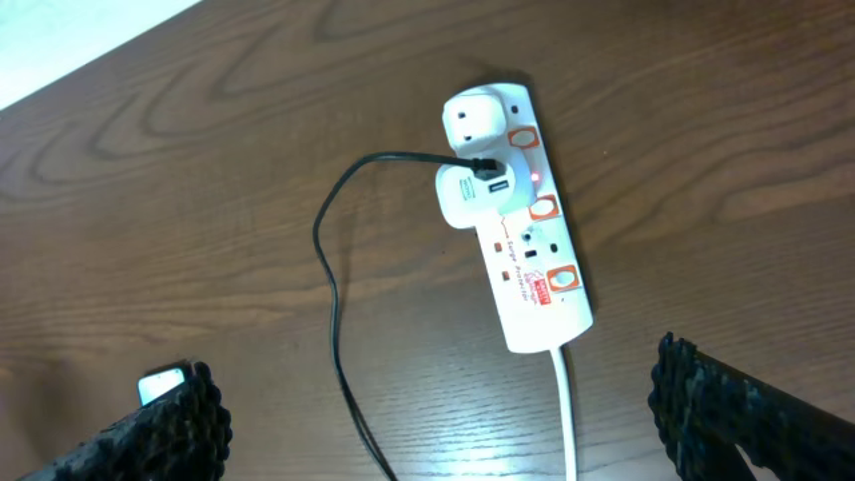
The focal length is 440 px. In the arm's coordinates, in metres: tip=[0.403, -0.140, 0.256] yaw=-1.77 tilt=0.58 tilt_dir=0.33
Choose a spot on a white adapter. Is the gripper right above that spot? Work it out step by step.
White adapter: pixel (505, 205)
Where the gripper would land: (527, 306)
Gap right in the picture ≈ -0.011 m
Gap up in the picture ≈ 0.071 m
Picture right, in the arm's axes = (cos(yaw), sin(yaw)) = (cos(-1.77), sin(-1.77)) = (-0.198, -0.980)
Picture up, in the arm's axes = (-sin(yaw), cos(yaw)) = (0.980, -0.198)
Move = gap right × picture right + gap up × picture up = -0.011 × (-0.198, -0.980) + 0.071 × (0.980, -0.198) = (0.072, -0.003) m
New position = tip + move = (0.403, -0.140) + (0.072, -0.003) = (0.475, -0.143) m
Length of the move = √(0.072² + (-0.003)²) = 0.072 m
Lined up (within 0.02 m)? 0.072 ≥ 0.02, so no
